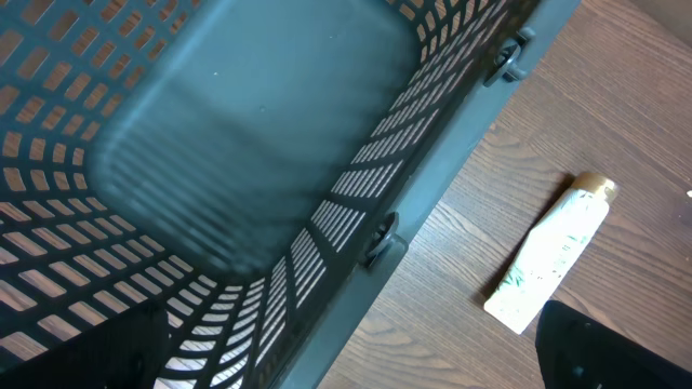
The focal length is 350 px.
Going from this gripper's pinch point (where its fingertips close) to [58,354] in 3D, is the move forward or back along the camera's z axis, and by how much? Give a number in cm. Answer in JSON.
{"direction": "back", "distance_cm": 3.1}

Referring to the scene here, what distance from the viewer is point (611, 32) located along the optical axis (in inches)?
18.79

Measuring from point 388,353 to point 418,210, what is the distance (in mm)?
319

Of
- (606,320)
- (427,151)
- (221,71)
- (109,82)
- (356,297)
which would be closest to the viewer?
(356,297)

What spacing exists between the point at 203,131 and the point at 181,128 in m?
0.026

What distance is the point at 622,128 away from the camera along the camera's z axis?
47.5 centimetres

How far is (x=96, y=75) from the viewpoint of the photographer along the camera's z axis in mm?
348

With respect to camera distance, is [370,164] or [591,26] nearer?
[370,164]

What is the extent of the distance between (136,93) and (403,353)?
0.443 m

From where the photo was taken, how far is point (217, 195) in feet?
1.340

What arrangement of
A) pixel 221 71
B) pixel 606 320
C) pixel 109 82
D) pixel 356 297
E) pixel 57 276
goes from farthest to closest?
pixel 606 320
pixel 221 71
pixel 109 82
pixel 57 276
pixel 356 297

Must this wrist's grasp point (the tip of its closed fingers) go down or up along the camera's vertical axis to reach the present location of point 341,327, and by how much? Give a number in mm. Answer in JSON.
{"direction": "down", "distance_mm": 26}

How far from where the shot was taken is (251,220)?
1.351 feet

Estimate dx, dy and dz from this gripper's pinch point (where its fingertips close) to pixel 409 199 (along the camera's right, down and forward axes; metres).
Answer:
(0.031, -0.032, 0.078)

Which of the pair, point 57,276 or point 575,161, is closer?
point 57,276

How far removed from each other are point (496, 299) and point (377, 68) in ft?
1.041

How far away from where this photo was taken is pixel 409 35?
43.4cm

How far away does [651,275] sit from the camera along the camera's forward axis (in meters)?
0.473

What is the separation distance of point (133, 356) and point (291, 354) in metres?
0.094

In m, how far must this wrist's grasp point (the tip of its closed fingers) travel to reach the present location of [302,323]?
0.084

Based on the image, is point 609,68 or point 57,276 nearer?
point 57,276

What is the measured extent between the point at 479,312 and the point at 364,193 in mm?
287

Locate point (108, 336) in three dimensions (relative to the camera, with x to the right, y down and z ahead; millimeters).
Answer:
(-49, 29, 71)

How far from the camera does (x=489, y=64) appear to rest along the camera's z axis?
0.183m

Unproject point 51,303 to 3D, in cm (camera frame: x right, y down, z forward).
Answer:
(-19.9, 7.2, 23.3)

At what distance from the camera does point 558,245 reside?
0.425m

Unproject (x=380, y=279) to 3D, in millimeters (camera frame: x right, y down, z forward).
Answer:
(15, 39, 162)
